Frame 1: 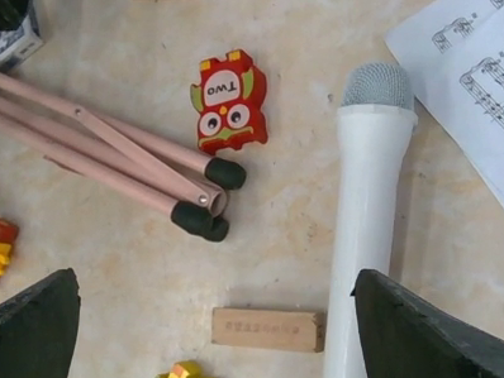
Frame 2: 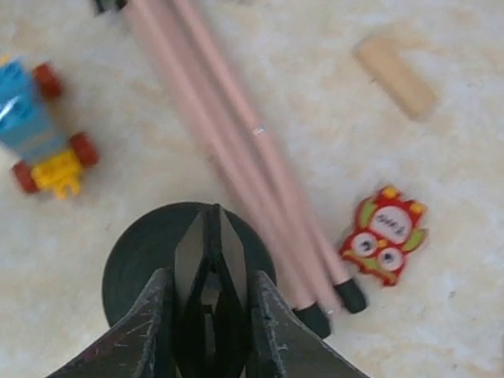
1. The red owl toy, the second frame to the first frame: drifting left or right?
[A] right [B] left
[B]
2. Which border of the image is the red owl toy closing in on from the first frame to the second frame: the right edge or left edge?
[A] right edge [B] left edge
[A]
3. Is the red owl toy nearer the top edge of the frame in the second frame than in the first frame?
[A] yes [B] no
[B]
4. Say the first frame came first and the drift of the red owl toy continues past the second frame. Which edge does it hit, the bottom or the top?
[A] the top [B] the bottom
[B]
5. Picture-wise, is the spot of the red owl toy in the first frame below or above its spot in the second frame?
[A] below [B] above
[B]
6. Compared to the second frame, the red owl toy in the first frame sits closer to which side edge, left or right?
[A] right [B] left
[B]
